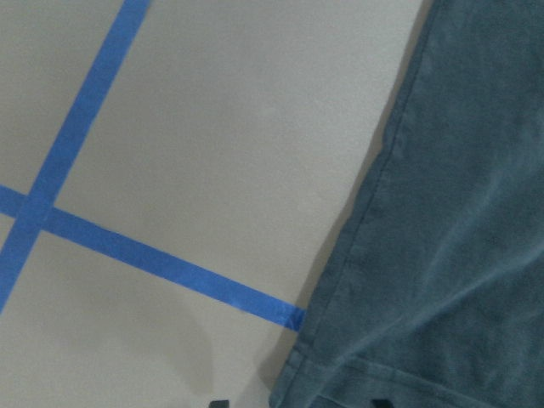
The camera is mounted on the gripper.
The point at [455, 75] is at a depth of 0.186 meters.
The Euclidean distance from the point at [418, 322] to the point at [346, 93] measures 0.108 meters.
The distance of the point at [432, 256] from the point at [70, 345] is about 0.157 meters.
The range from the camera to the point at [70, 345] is 0.158 meters.
